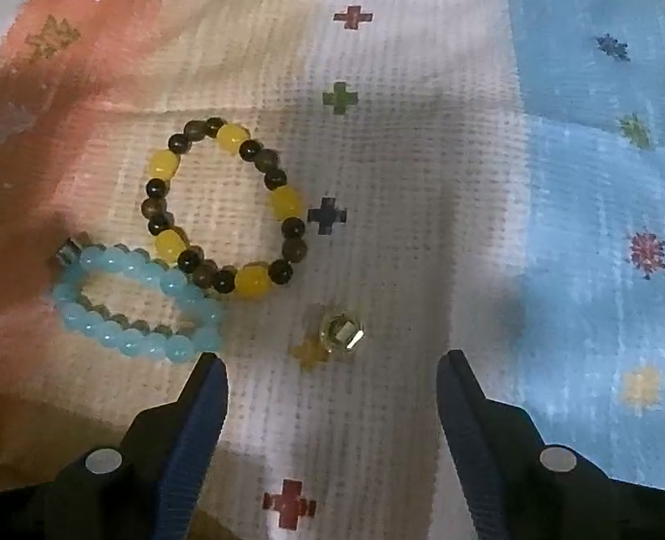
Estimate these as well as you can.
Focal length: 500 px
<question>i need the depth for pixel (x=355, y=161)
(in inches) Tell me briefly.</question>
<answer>The distance from the camera to pixel (x=355, y=161) is 8.2 inches.</answer>
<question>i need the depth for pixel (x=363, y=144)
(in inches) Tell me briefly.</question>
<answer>The distance from the camera to pixel (x=363, y=144) is 8.3 inches.</answer>
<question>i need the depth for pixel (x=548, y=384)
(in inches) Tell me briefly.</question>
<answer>The distance from the camera to pixel (x=548, y=384) is 6.8 inches.</answer>
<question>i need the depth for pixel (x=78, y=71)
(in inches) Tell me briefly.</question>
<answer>The distance from the camera to pixel (x=78, y=71) is 9.6 inches.</answer>
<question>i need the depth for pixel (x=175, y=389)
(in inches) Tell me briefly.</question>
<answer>The distance from the camera to pixel (x=175, y=389) is 7.3 inches.</answer>
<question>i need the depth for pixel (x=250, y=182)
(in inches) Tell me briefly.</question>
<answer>The distance from the camera to pixel (x=250, y=182) is 8.3 inches.</answer>
